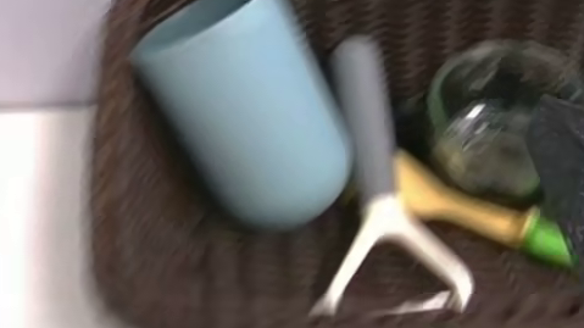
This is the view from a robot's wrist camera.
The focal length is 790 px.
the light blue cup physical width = 7.2 cm
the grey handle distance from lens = 39.6 cm
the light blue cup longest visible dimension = 11.8 cm
